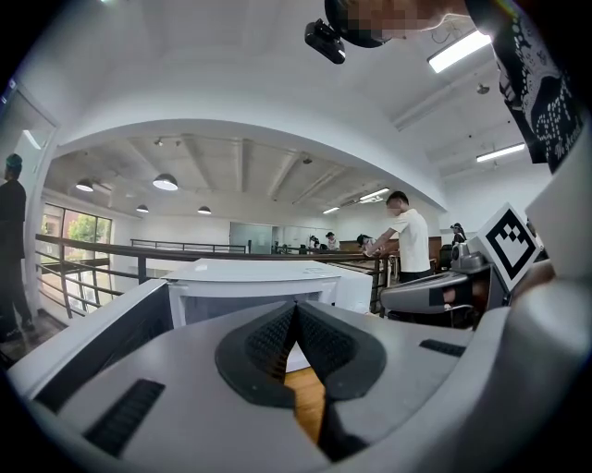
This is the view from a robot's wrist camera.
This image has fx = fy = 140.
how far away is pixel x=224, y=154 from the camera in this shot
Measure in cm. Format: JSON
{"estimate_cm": 304.3}
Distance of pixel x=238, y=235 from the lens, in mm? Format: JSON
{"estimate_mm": 4549}
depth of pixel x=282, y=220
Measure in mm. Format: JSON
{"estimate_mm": 5043}
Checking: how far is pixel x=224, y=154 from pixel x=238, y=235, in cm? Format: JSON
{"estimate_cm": 254.4}
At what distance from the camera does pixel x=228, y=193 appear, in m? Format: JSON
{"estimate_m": 4.507}
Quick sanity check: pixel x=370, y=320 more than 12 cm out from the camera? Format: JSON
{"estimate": false}
